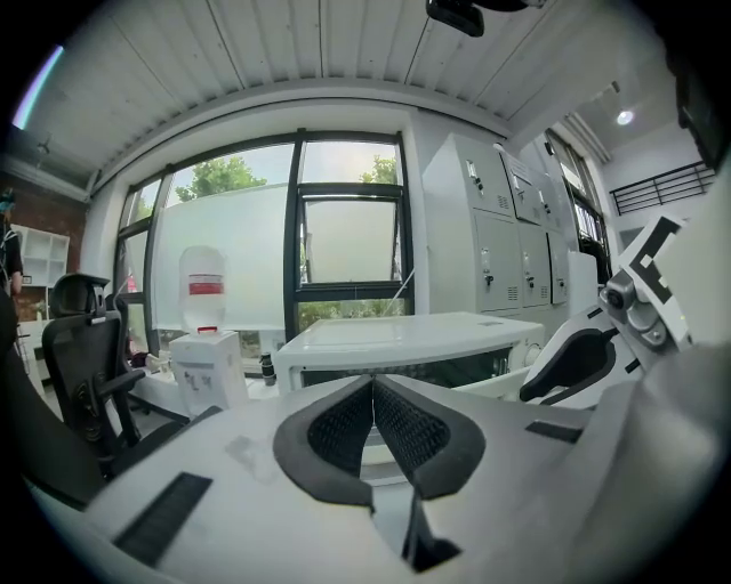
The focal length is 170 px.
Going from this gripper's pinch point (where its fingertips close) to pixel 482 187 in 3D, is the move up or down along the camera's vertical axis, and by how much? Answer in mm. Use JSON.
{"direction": "up", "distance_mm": 525}

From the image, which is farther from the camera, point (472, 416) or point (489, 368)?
point (489, 368)

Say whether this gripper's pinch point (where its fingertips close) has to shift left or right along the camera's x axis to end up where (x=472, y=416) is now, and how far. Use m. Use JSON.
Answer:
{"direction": "right", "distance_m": 0.028}

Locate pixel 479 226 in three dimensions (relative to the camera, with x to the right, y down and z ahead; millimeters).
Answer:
(470, -279, 645)

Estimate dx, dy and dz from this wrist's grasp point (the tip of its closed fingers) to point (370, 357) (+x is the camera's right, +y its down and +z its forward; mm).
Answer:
(-7, 23, 80)

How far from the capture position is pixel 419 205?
1.13 m

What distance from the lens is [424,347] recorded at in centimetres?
19.7

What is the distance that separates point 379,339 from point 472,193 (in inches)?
31.03

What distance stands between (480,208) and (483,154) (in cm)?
36.1

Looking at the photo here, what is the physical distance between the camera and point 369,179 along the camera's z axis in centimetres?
136.3

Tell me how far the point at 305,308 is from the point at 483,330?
1.30m

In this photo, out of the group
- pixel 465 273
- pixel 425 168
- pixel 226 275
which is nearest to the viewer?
pixel 465 273

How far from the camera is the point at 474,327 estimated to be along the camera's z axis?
0.26 m

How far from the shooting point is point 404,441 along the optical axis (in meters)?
0.07

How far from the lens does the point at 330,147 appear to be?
1.32 m

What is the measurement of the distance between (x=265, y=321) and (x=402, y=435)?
1481mm

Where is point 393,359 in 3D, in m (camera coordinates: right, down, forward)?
(0.028, 0.081, 0.193)

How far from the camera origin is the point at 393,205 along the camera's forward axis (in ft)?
4.66

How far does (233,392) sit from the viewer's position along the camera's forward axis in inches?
27.41

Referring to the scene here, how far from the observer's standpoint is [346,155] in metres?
1.34

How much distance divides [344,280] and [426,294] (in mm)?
678

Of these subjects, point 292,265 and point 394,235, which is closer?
point 292,265

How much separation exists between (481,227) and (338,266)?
1.07 m

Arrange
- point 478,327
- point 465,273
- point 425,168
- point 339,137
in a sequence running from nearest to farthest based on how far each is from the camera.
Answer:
point 478,327, point 465,273, point 425,168, point 339,137

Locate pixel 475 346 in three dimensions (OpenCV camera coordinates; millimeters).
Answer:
(141, 74, 204)

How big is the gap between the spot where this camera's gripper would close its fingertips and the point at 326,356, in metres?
0.10

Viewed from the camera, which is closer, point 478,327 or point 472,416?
point 472,416
